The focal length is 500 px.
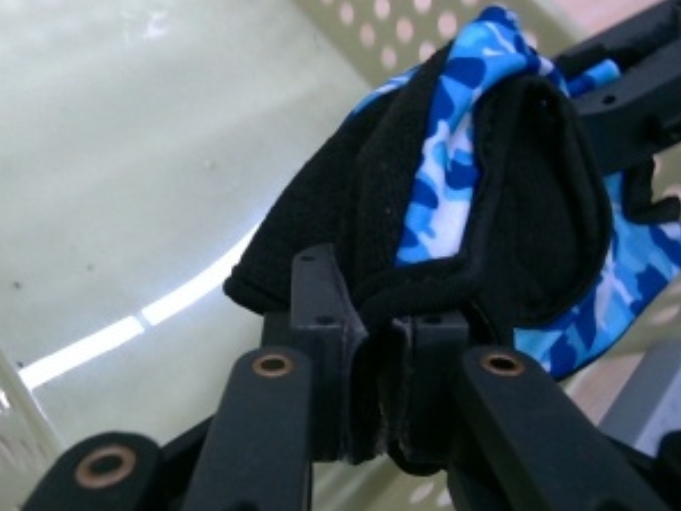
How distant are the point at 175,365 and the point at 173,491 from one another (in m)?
0.101

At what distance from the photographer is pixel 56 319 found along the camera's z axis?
0.491 ft

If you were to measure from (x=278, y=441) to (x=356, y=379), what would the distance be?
3.3cm

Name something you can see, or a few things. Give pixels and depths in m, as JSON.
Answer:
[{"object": "basket floor", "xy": [60, 170], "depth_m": 0.170}]

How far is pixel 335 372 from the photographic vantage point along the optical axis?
0.252 ft

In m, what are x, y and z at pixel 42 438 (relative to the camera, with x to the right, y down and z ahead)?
(-0.083, 0.051, 0.134)

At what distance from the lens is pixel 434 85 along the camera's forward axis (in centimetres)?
8.9

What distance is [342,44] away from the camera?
0.787ft

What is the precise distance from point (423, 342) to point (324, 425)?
2.0cm

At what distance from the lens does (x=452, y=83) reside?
88 mm

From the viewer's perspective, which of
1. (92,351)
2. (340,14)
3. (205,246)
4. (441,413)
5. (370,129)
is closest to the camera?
(441,413)

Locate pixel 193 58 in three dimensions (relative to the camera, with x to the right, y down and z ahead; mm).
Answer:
(-65, -87, 214)

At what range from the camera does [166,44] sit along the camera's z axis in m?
0.212

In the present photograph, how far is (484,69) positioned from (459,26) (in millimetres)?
124

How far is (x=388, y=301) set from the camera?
82 mm

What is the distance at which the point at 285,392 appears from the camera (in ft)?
0.209

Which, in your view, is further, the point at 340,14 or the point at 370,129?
the point at 340,14

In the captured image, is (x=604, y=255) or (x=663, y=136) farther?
(x=663, y=136)
